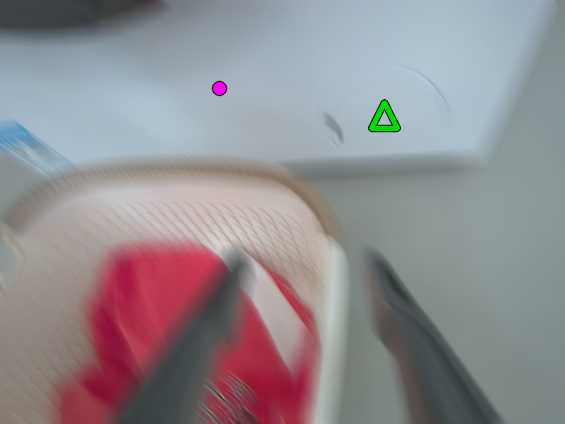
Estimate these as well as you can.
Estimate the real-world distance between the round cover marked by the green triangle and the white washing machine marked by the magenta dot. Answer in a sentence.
It comes to 17.0 cm.
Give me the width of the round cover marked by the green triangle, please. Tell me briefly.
Approximately 11.8 cm.
